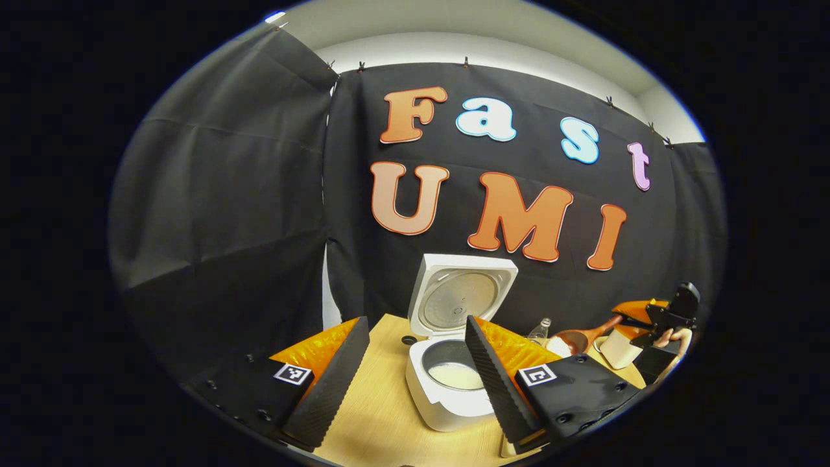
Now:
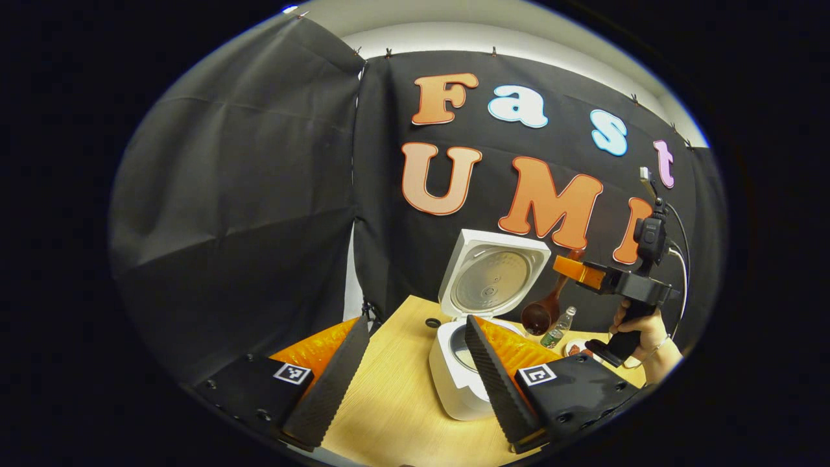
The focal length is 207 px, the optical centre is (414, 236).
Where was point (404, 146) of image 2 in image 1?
[373, 166]
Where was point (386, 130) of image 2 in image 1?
[356, 149]
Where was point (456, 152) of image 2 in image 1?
[423, 170]
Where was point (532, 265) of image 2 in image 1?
[499, 284]
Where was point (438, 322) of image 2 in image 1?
[414, 339]
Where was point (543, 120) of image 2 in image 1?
[512, 133]
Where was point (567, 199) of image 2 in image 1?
[536, 212]
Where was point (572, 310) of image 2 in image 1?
[546, 321]
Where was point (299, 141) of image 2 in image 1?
[269, 163]
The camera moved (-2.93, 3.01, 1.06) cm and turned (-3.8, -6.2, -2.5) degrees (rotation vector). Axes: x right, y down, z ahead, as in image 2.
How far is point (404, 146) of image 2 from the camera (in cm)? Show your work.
Match in image 1: (373, 166)
Lens distortion: too large to triangulate
Depth by eye ≈ 80.7 cm
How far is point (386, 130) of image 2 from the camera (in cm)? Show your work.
Match in image 1: (356, 149)
Lens distortion: too large to triangulate
Depth by eye ≈ 83.3 cm
